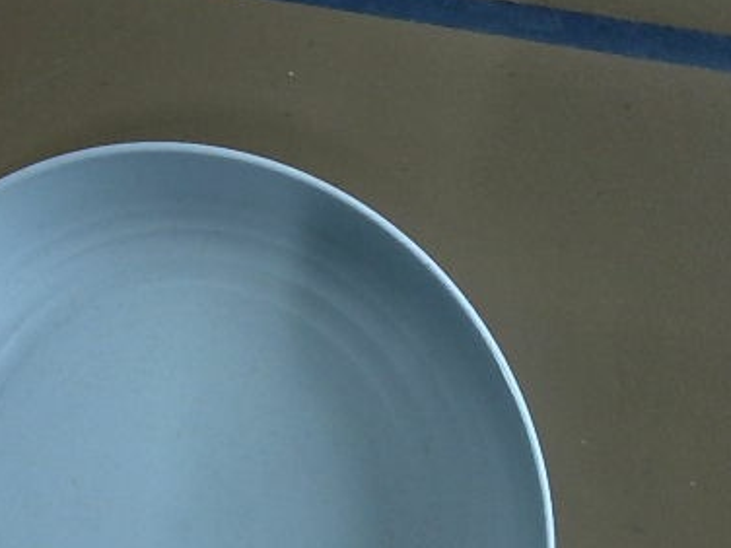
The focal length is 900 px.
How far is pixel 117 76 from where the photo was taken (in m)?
0.29

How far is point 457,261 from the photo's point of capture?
0.895 feet

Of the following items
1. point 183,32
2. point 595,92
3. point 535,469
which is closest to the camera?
point 535,469

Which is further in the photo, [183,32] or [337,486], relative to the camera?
[183,32]

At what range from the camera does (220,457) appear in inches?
10.77

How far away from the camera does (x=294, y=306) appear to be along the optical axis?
268mm

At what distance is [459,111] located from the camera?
274 millimetres

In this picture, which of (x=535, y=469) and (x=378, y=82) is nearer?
(x=535, y=469)

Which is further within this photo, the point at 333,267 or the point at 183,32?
the point at 183,32

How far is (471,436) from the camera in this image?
25.5 centimetres

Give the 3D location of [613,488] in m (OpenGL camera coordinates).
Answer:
(0.074, -0.064, -0.263)

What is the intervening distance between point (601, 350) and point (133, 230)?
0.14 m

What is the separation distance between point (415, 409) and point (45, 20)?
173 mm

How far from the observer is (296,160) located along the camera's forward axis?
11.10 inches

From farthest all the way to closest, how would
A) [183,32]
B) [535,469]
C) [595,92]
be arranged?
[183,32], [595,92], [535,469]

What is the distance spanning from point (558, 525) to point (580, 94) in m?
0.13

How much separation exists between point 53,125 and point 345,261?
111 millimetres

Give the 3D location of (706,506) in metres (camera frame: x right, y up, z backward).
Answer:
(0.101, -0.069, -0.258)

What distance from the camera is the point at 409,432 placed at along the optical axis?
0.26 m

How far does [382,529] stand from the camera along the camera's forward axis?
265mm

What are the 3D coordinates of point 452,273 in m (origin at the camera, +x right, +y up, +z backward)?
(0.026, 0.000, -0.273)

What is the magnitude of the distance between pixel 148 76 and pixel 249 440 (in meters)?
0.12

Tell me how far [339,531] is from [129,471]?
0.07 m
